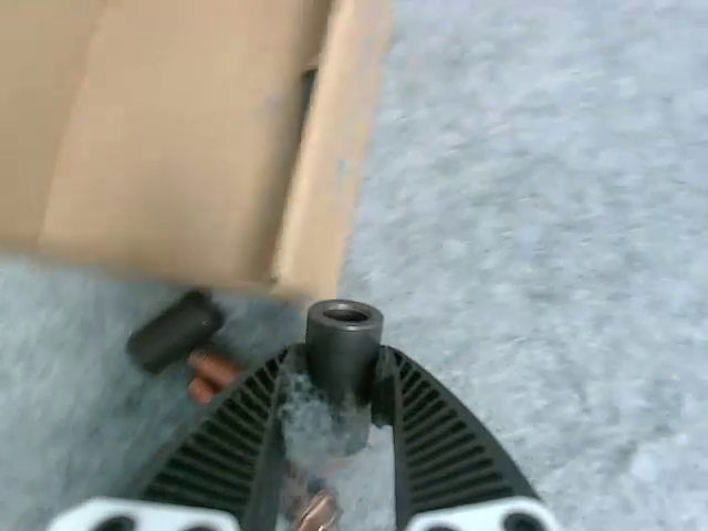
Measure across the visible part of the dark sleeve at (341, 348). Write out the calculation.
Real span ≈ 2.6 cm
Edge pixels: (335, 404), (347, 300)
Span in pixels = √((347 - 335)² + (404 - 300)²) = 105 px
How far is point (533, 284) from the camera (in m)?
0.18
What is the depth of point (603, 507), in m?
0.16
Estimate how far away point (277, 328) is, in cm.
19.3
